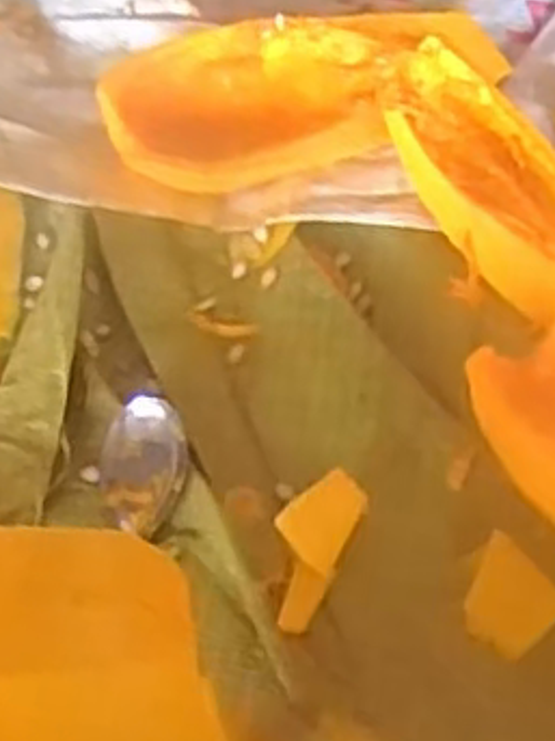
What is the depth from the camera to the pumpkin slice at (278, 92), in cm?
69.7
